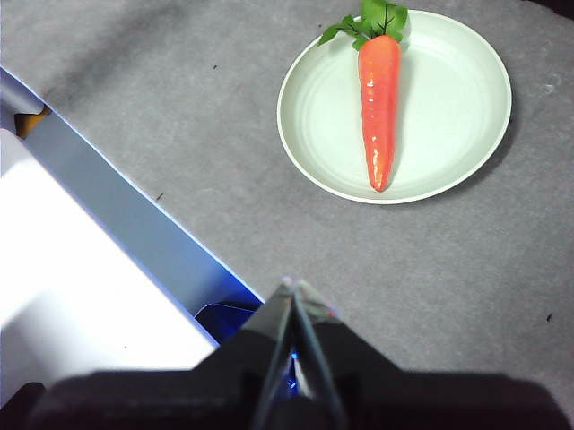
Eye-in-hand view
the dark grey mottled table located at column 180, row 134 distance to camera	0.424 metres
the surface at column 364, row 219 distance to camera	0.351 metres
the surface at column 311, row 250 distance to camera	0.351 metres
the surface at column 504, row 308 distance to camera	0.302 metres
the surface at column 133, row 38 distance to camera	0.490 metres
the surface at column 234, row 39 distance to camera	0.454 metres
